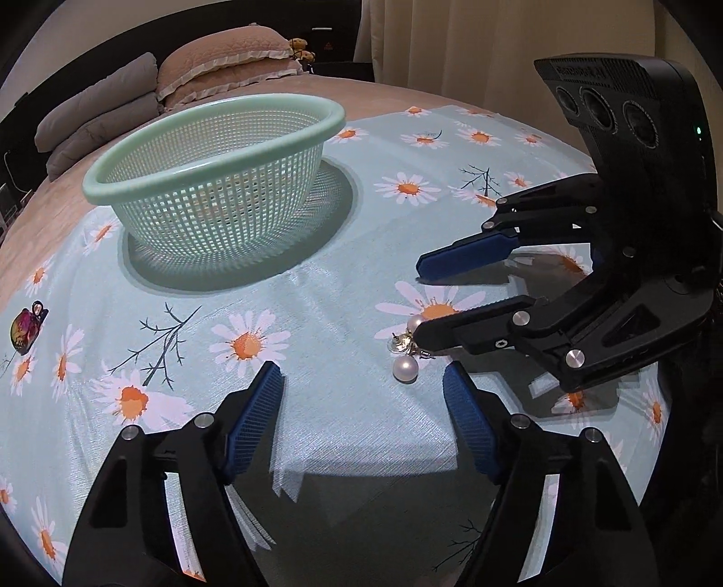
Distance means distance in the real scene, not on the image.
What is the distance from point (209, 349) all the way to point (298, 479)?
0.256 feet

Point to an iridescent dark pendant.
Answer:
(25,332)

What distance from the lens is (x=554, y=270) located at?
0.168 metres

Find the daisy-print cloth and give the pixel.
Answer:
[316,294]

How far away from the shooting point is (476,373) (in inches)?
4.75

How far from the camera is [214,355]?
4.87 inches

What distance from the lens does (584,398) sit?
0.105m

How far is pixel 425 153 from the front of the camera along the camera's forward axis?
0.276 meters

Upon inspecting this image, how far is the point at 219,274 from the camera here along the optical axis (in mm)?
155

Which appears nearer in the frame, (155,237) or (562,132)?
(155,237)

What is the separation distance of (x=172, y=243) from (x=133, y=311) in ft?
0.167

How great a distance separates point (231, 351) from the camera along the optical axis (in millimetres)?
126

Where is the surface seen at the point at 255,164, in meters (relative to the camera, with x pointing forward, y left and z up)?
(0.112, 0.048, 0.060)

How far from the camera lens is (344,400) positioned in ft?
0.374

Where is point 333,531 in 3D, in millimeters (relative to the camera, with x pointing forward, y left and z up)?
(75, 10, -88)

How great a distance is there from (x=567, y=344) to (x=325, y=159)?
26.6cm

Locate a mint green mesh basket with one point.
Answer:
(217, 149)

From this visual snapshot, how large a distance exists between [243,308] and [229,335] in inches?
0.71

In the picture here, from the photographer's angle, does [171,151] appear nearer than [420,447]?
No

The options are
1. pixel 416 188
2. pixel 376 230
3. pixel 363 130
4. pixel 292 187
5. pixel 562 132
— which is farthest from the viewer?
pixel 562 132
